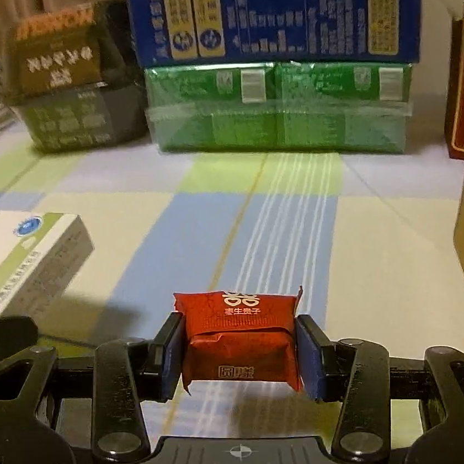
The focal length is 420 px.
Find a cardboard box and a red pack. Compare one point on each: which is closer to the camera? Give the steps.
Cardboard box: pixel (21, 260), depth ≈ 18.5 cm
Red pack: pixel (239, 335), depth ≈ 12.9 cm
Comparison: 12.9 < 18.5
Closer to the camera: red pack
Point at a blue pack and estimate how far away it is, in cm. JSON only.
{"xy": [340, 11], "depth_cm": 32.8}
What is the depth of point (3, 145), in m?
0.534
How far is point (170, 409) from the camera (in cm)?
20.3
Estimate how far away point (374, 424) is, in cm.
6.2
